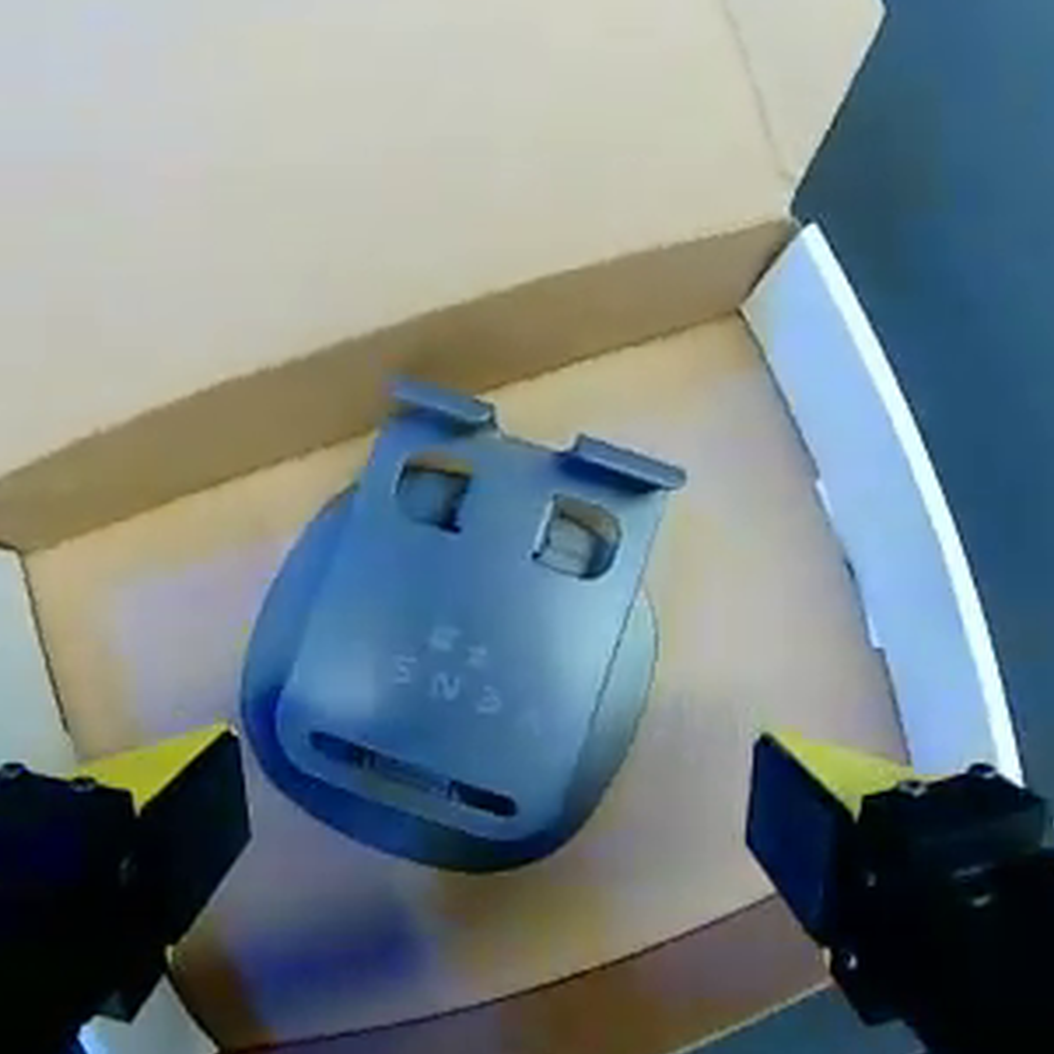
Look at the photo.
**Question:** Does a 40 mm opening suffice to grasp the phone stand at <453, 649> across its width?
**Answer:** no

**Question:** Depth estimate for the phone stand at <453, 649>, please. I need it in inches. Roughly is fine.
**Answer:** about 5 in

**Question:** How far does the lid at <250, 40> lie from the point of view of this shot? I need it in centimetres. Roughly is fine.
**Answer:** about 10 cm

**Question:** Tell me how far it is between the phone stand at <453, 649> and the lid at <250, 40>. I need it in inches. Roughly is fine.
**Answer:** about 4 in

